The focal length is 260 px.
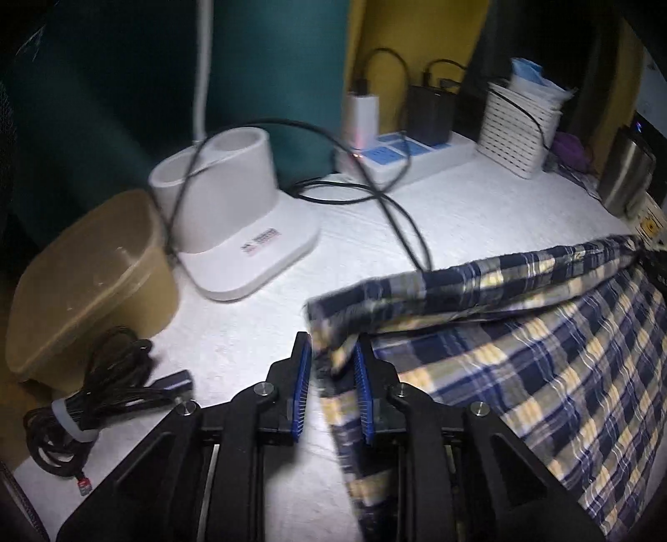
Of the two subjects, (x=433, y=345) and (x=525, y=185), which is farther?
(x=525, y=185)

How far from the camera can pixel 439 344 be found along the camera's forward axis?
13.0cm

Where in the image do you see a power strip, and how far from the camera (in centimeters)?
(399, 155), 22.8 centimeters

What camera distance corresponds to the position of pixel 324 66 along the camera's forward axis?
131 millimetres

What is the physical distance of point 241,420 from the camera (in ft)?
0.206

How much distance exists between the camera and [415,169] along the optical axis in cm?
23.4

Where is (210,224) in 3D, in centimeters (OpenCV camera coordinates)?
(-8.4, -3.6, 16.0)

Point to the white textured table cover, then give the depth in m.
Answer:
(480, 217), 0.210 m

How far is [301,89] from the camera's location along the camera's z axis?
0.467 feet

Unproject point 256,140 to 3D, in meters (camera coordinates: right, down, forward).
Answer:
(-0.054, -0.097, 0.158)

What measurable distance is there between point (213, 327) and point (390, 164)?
20.2 centimetres

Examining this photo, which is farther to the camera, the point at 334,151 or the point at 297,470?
the point at 334,151

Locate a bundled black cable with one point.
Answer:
[84,400]

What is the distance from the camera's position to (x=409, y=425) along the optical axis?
0.062 meters

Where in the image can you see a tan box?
[88, 274]

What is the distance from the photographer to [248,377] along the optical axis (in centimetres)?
12.7

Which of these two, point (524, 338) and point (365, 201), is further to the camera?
point (365, 201)

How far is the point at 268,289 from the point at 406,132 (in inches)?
9.35

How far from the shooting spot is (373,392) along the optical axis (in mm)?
79

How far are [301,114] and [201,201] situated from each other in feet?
0.322

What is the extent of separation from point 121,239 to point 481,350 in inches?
8.97
